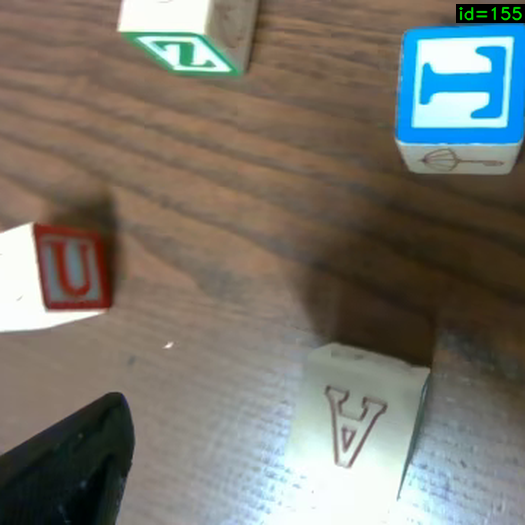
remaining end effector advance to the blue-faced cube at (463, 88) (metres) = 0.05
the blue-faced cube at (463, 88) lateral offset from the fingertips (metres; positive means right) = 0.03
